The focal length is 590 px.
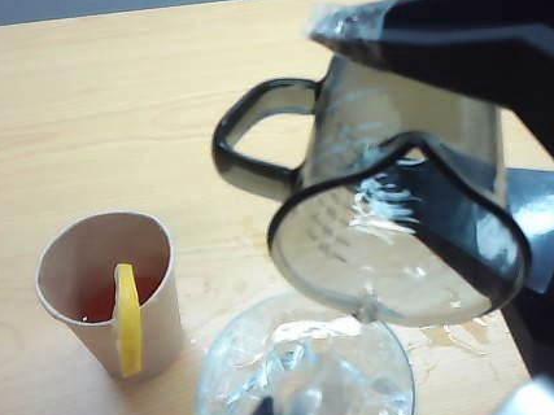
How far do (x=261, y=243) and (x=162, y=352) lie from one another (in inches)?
4.60

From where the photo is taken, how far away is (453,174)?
0.416 ft

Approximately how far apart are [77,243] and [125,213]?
0.108 ft

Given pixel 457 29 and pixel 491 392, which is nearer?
pixel 457 29

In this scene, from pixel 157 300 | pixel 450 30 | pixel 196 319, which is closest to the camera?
pixel 450 30

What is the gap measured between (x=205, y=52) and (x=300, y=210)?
0.514m

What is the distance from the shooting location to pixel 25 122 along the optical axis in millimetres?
558

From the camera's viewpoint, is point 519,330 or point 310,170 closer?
point 310,170

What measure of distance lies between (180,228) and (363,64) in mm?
348

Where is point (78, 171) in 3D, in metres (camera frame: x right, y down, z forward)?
(-0.165, -0.030, 0.515)

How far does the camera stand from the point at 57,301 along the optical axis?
0.347 meters

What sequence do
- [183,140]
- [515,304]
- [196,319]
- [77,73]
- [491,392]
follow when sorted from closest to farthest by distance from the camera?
[515,304] → [491,392] → [196,319] → [183,140] → [77,73]

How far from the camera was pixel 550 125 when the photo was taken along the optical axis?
103mm

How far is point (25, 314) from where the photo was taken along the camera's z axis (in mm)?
429

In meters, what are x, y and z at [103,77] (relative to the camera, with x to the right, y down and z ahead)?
(-0.170, -0.129, 0.597)

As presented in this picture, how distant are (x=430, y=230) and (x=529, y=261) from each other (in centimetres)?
2.3

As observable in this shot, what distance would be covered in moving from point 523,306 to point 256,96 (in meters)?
0.092

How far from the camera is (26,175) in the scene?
1.689 ft

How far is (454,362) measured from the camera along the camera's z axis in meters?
0.386

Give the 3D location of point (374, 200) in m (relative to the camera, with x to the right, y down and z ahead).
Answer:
(0.023, -0.002, 0.136)

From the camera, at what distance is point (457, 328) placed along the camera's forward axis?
1.314 ft

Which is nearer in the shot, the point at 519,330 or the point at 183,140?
the point at 519,330

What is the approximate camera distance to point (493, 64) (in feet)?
0.351
